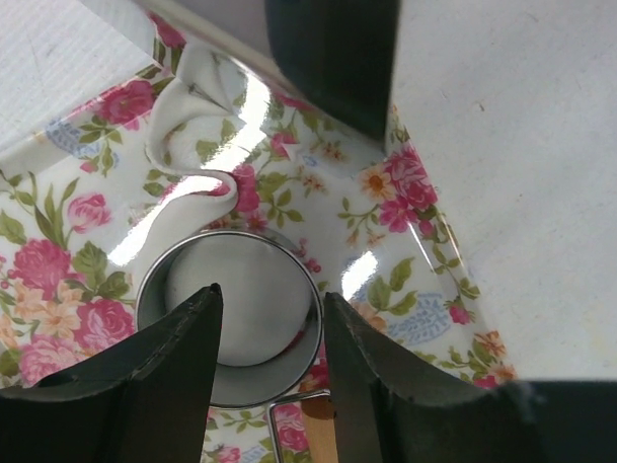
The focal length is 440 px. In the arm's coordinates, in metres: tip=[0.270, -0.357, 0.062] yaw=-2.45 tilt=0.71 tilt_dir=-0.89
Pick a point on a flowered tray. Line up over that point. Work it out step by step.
Flowered tray: pixel (2, 243)
Spot straight below the gripper: (274, 269)
Offset right in the image ≈ -0.122 m
Offset up in the image ≈ 0.010 m
Image right, in the arm's axes = (cos(yaw), sin(yaw)) = (cos(-2.45), sin(-2.45)) = (-0.770, -0.638)
Image up, in the arm's axes = (-sin(yaw), cos(yaw)) = (0.638, -0.770)
Move = offset right × image right + offset up × image up = -0.122 × (-0.770, -0.638) + 0.010 × (0.638, -0.770) = (0.100, 0.070) m
Target = tip + move = (0.270, -0.357) + (0.100, 0.070) = (0.370, -0.287) m
Distance to move = √(0.100² + 0.070²) = 0.122 m
Lined up before moving (within 0.02 m)? 0.122 ≥ 0.02, so no
